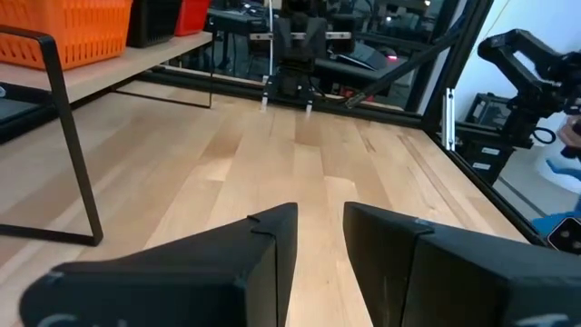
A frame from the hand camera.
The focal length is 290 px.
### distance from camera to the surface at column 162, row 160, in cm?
37.7 cm.

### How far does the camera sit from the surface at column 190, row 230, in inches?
11.3 in.

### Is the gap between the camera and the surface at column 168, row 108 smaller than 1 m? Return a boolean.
True

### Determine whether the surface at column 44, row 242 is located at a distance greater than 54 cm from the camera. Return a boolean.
False

